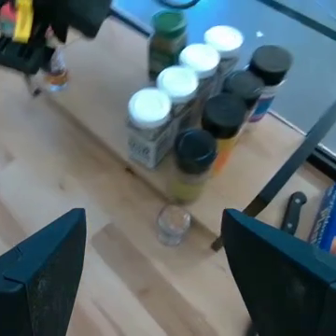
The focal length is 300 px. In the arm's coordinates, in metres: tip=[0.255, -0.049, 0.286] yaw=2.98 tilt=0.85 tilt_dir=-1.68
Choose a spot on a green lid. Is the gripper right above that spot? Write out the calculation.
Green lid: pixel (168, 23)
Going straight down, the gripper lands at: (150, 298)
Offset right in the image ≈ 0.033 m
Offset up in the image ≈ 0.307 m
Image right, in the arm's axes = (cos(yaw), sin(yaw)) = (cos(2.98), sin(2.98)) = (-0.987, 0.161)
Image up, in the arm's axes = (-sin(yaw), cos(yaw)) = (-0.161, -0.987)
Move = offset right * image right + offset up * image up = 0.033 * (-0.987, 0.161) + 0.307 * (-0.161, -0.987) = (-0.082, -0.298) m
Target = tip + move = (0.255, -0.049) + (-0.082, -0.298) = (0.173, -0.347) m
Length of the move = sqrt((-0.082)^2 + (-0.298)^2) = 0.309 m
Lined up (within 0.02 m)? 0.309 >= 0.02, so no
